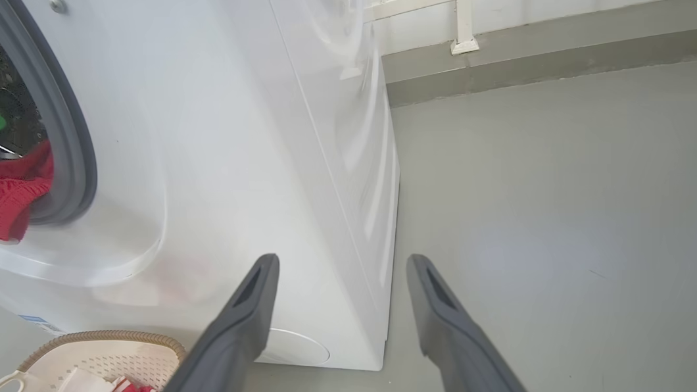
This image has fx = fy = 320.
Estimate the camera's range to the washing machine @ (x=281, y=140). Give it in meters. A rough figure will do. 0.16 m.
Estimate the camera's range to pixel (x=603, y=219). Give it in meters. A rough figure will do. 0.45 m.
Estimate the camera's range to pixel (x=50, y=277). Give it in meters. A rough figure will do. 0.32 m.
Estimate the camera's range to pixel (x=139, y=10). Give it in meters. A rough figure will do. 0.12 m.
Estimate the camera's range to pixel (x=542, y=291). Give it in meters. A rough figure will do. 0.40 m.
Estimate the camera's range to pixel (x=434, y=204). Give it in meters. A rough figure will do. 0.55 m.
